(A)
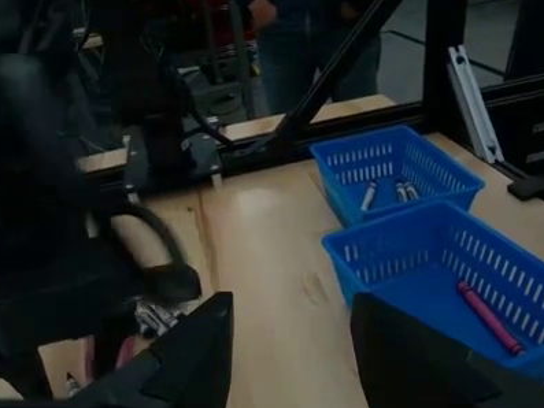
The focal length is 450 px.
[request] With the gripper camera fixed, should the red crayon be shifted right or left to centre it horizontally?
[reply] left
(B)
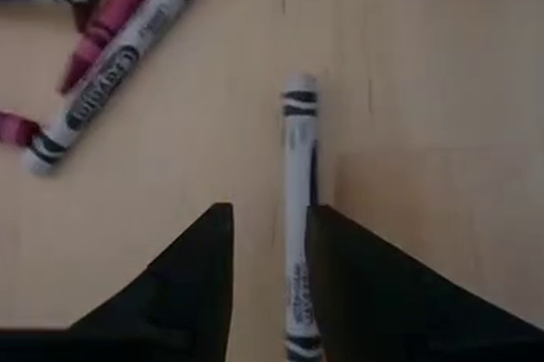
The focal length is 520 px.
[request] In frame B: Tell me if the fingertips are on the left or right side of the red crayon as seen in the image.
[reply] right
